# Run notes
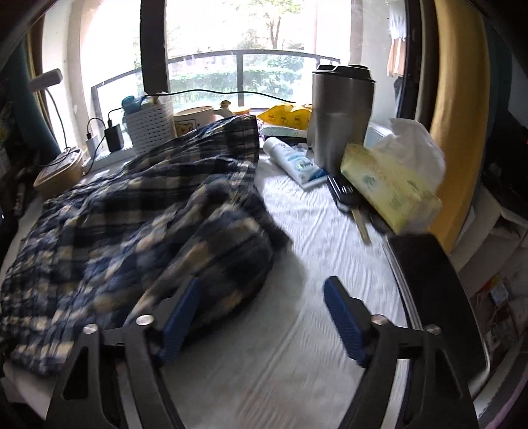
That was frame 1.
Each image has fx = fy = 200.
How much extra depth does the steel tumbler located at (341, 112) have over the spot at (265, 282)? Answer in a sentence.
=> In this image, the steel tumbler located at (341, 112) is behind the spot at (265, 282) by roughly 4.7 cm.
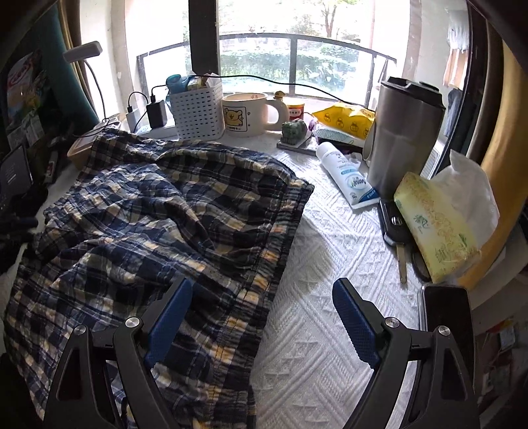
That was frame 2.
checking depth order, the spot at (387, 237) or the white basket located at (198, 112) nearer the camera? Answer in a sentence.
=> Comparing how far the spot at (387, 237) and the white basket located at (198, 112) are from the camera, the nearer is the spot at (387, 237).
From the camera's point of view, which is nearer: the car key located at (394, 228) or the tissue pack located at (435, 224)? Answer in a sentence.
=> The car key located at (394, 228) and the tissue pack located at (435, 224) differ in depth, and the closer of them is the tissue pack.
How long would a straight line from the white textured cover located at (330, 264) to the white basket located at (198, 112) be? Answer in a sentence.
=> The actual distance between the white textured cover located at (330, 264) and the white basket located at (198, 112) is close to 35.0 cm.
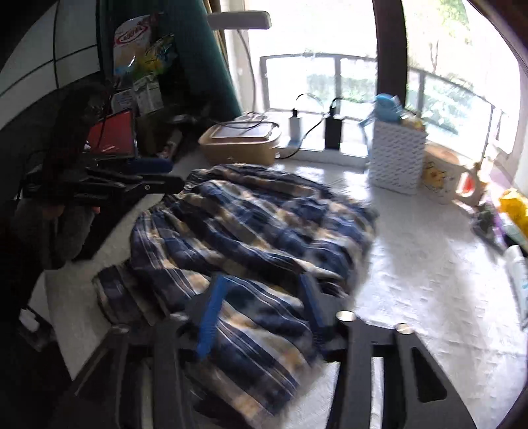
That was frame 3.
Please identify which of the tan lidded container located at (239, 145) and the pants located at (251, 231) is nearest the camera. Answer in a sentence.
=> Of the tan lidded container located at (239, 145) and the pants located at (251, 231), the shallower in depth is the pants.
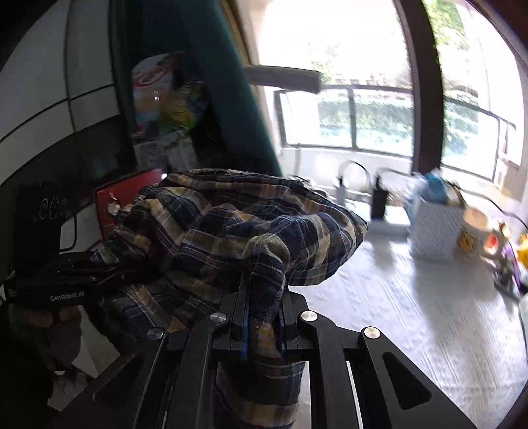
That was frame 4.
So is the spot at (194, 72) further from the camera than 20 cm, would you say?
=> yes
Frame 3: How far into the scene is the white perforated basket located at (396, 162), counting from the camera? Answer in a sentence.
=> From the lens, the white perforated basket located at (396, 162) is about 26.0 cm away.
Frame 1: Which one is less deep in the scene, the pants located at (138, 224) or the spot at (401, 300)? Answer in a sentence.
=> Depth-wise, of the pants located at (138, 224) and the spot at (401, 300), the nearer is the spot at (401, 300).
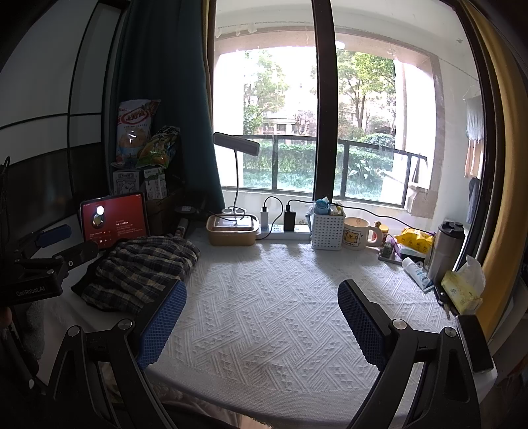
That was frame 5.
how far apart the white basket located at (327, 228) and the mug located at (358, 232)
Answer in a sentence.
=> A straight line from the white basket located at (327, 228) to the mug located at (358, 232) would be 10.5 cm long.
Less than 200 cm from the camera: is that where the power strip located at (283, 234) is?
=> yes
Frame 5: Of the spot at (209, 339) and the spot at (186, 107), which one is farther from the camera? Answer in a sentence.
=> Given the spot at (186, 107) and the spot at (209, 339), the farther one from the lens is the spot at (186, 107).
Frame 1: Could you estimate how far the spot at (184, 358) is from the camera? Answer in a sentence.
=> From the look of it, the spot at (184, 358) is 11.3 cm from the camera.
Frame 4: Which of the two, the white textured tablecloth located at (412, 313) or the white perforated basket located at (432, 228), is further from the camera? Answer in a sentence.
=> Of the pair the white textured tablecloth located at (412, 313) and the white perforated basket located at (432, 228), the one farther out is the white perforated basket.
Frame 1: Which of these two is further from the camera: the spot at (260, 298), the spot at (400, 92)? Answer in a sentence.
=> Comparing the spot at (260, 298) with the spot at (400, 92), the object at greater depth is the spot at (400, 92).
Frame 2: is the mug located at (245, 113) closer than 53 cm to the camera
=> yes
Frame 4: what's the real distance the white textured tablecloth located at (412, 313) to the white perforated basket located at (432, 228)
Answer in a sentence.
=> The actual distance between the white textured tablecloth located at (412, 313) and the white perforated basket located at (432, 228) is close to 14.8 cm.
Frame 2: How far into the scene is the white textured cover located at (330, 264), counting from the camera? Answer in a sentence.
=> The depth of the white textured cover located at (330, 264) is 18.4 cm.
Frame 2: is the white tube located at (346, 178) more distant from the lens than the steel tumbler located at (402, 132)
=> yes
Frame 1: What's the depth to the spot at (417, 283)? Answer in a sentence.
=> The estimated depth of the spot at (417, 283) from the camera is 12.5 cm.
